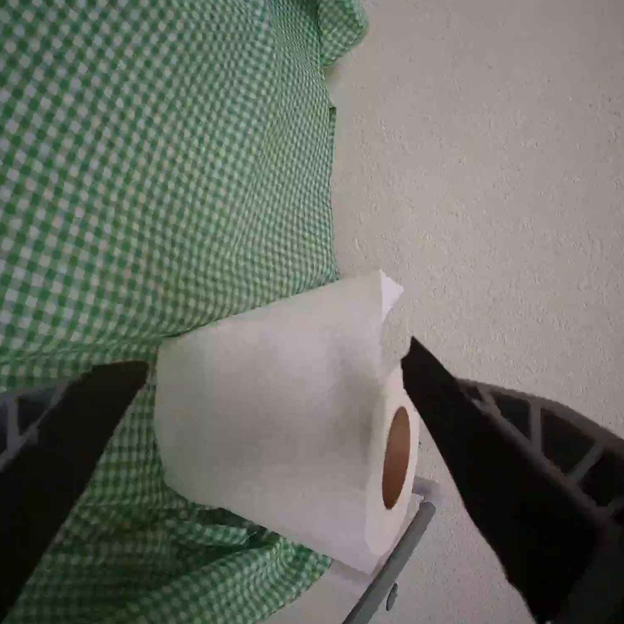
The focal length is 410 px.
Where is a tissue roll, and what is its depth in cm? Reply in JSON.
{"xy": [293, 424], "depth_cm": 16.1}
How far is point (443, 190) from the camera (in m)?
0.35
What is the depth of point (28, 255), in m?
0.12
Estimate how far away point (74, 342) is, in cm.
13.4
